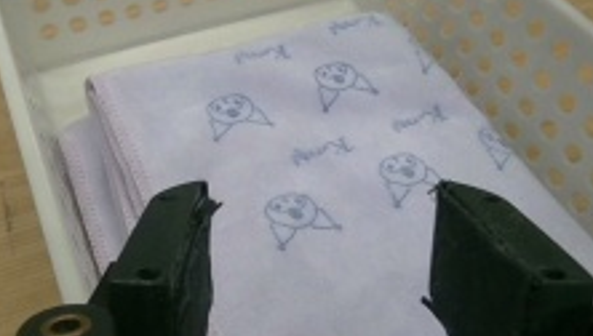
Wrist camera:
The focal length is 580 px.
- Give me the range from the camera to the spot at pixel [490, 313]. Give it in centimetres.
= 8.2
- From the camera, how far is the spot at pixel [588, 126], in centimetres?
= 23.9
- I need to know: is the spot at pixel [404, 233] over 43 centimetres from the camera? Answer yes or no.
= no
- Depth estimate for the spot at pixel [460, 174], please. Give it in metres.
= 0.249
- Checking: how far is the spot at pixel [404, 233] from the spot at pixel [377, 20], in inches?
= 4.7
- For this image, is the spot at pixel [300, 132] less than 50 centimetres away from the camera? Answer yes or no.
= yes
